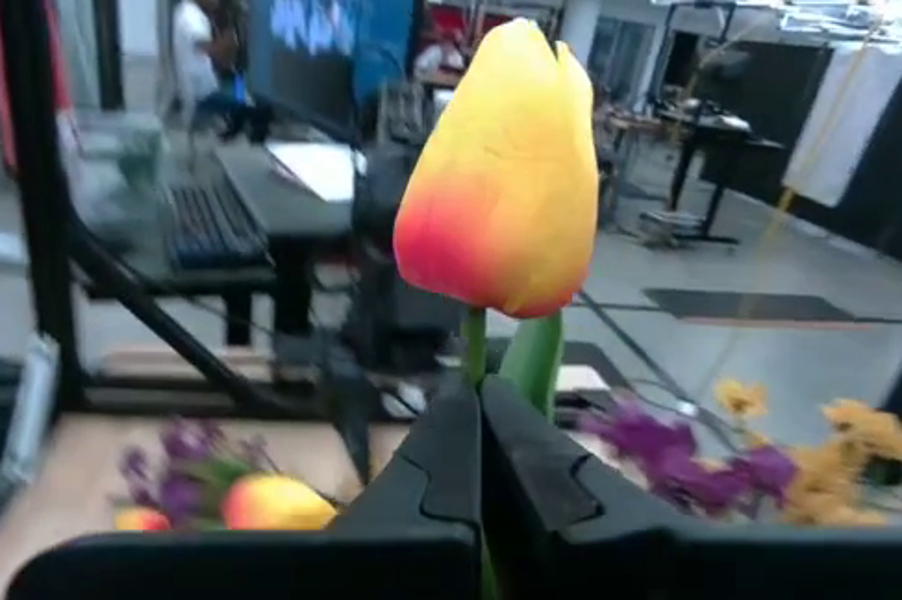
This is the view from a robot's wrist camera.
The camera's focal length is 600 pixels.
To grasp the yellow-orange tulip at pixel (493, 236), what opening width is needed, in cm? 2.9 cm.
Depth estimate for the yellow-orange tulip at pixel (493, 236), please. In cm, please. 9.3 cm.
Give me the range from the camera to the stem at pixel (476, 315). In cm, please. 10.7 cm.
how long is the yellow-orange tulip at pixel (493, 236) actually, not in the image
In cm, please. 4.7 cm.
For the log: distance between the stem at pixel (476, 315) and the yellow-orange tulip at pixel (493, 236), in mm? 19 mm.
